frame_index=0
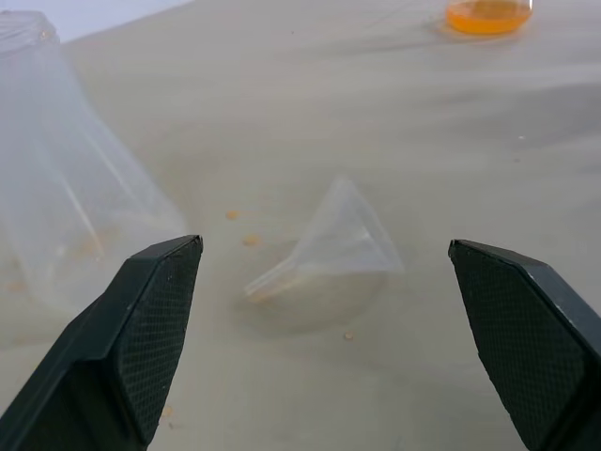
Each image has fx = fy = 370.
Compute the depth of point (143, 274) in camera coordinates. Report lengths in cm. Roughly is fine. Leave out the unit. 7
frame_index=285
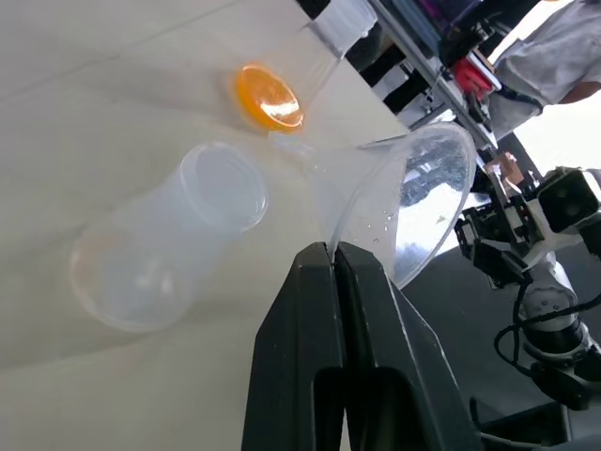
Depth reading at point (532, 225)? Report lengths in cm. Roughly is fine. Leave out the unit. 33
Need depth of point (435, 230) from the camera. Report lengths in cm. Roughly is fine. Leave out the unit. 16
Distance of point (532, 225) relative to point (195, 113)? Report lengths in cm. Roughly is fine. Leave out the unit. 33
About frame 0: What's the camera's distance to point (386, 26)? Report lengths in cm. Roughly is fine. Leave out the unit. 48
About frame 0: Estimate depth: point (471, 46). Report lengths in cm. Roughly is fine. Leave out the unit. 42
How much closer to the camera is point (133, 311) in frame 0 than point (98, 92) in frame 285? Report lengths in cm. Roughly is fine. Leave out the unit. 22
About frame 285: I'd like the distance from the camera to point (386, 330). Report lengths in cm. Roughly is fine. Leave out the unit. 6
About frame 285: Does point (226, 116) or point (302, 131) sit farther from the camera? point (302, 131)
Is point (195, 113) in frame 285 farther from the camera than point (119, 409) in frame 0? yes
